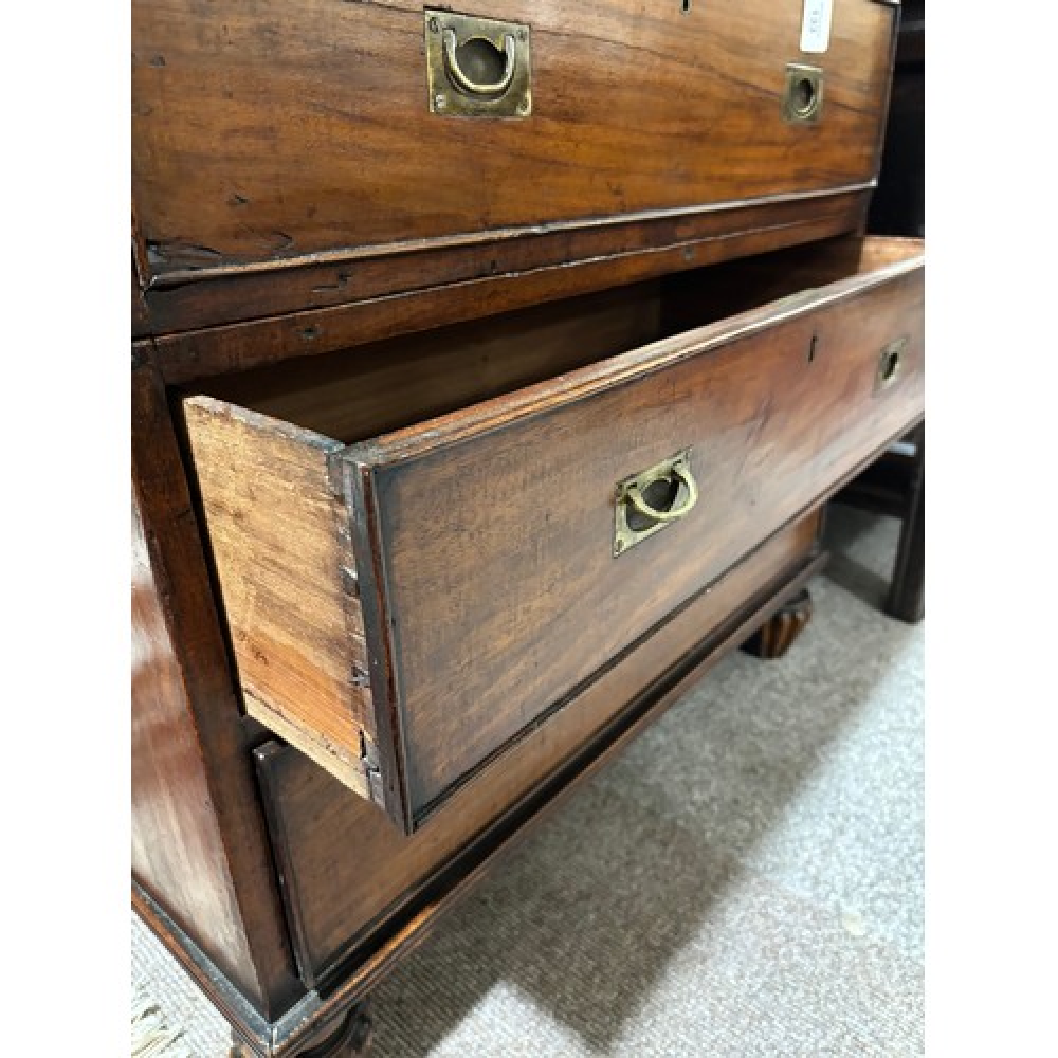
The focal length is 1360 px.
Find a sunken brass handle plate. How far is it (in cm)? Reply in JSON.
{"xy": [477, 66], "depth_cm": 105.5}
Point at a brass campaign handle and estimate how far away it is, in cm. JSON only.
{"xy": [644, 500], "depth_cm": 107.2}
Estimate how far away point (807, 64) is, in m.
1.436
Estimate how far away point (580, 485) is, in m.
0.984
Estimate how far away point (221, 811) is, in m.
1.079
